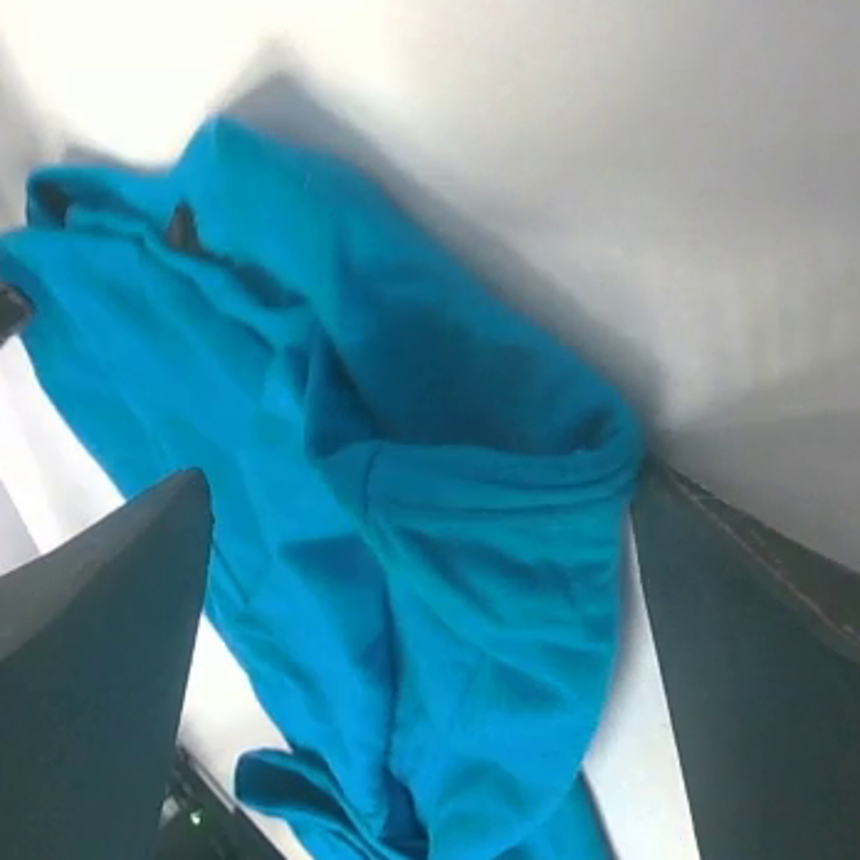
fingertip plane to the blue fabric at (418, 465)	14 millimeters
